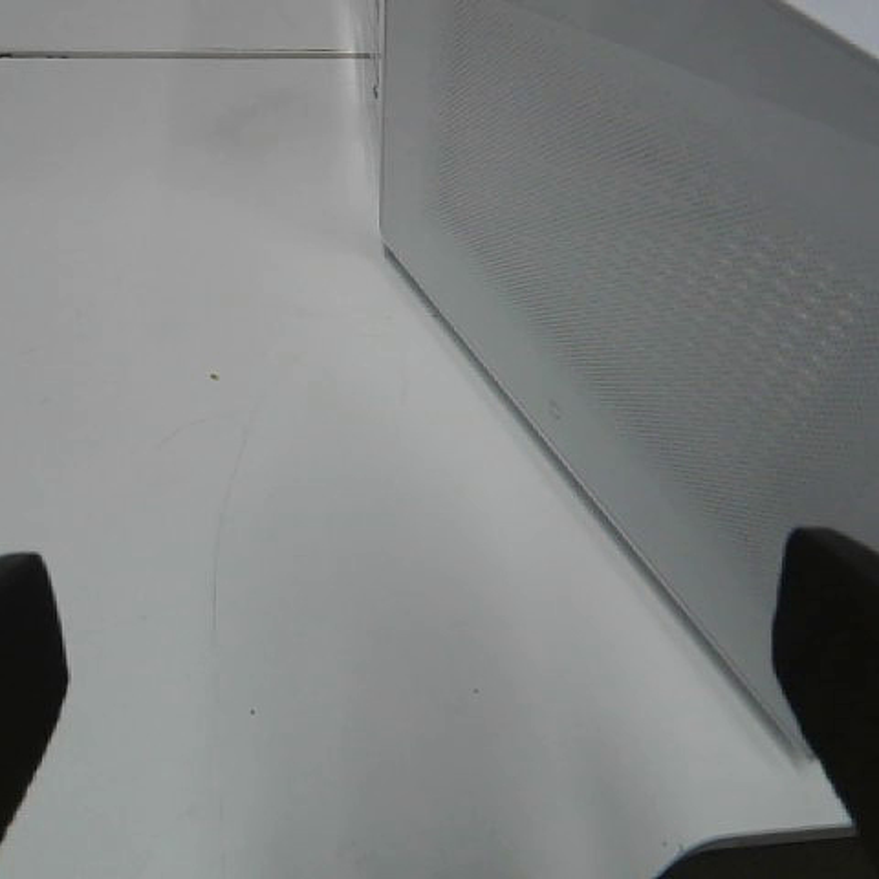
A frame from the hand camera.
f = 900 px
(1) What left-right shift would put the TCP in line with the microwave at (720, 314)? Reply in plain English.
Solution: To line the gripper up with the microwave at (720, 314), it needs to move 10.5 centimetres to the right.
(2) Along the gripper's pointing direction, how far is the fingertip plane from the microwave at (720, 314)? Reply in plain English.
Solution: Moving straight along its axis, the tool tip reaches the level of the microwave at (720, 314) after 19.7 centimetres.
